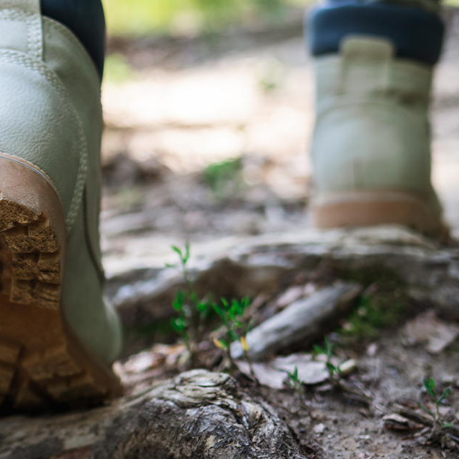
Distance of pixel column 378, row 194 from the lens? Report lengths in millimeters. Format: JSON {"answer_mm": 438}
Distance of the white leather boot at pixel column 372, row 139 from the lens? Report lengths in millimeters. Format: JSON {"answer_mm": 438}
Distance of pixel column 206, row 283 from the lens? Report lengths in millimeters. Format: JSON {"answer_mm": 416}
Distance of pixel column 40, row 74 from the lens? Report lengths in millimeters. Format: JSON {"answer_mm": 289}
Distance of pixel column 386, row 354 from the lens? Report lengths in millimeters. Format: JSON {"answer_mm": 339}
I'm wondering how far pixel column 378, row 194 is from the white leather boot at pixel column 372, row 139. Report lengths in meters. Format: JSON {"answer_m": 0.039}
